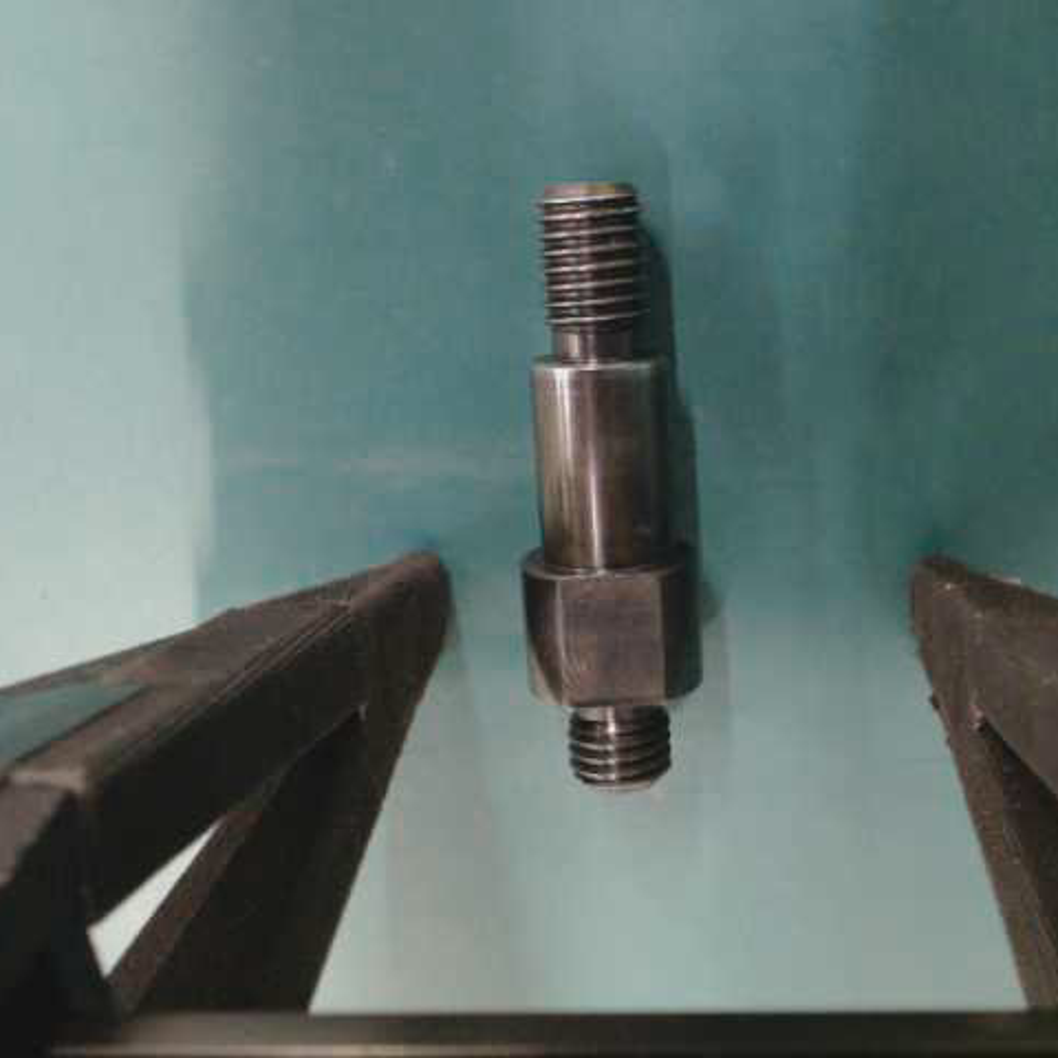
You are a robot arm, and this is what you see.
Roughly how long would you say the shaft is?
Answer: ~6.5 cm.
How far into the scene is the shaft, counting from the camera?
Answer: ~14.9 cm.
